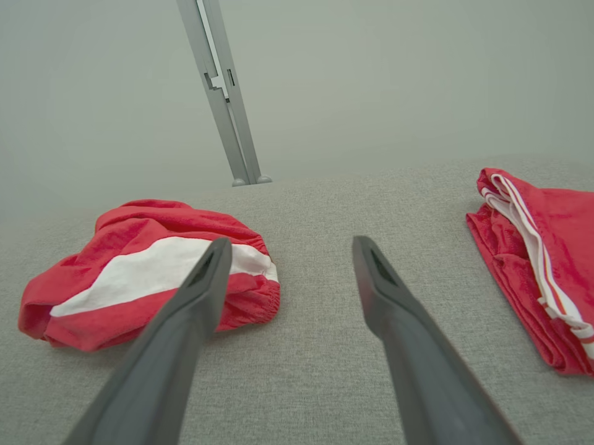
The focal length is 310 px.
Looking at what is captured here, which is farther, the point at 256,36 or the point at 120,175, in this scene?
the point at 120,175

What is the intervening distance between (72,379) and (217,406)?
129mm

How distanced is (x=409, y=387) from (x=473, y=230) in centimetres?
27.0

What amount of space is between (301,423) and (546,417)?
140 millimetres

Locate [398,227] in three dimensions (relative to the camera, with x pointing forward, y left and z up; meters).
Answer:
(0.322, -0.104, -0.006)

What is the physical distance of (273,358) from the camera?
8.74 inches

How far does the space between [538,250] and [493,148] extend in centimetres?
60.2

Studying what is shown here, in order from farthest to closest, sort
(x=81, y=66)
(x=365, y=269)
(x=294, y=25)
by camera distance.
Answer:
(x=81, y=66), (x=294, y=25), (x=365, y=269)

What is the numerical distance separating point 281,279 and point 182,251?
0.338ft

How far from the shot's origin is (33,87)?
69.2cm

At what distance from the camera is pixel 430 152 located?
74.4 centimetres

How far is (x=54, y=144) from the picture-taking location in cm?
77.5

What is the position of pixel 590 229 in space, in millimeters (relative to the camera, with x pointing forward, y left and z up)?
(250, -235, -6)

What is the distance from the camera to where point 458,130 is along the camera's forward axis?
710 millimetres

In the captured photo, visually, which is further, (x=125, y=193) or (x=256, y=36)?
(x=125, y=193)

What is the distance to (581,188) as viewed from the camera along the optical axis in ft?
1.139

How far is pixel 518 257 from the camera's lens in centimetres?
25.4

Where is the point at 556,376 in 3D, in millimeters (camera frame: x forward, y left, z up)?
(189, -158, -94)

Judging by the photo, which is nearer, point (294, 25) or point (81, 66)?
point (294, 25)

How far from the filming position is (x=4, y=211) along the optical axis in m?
0.912

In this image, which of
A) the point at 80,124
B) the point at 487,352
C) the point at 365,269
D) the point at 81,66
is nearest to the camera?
the point at 365,269

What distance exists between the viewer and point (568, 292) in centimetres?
21.3

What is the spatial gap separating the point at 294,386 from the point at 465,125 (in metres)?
0.706
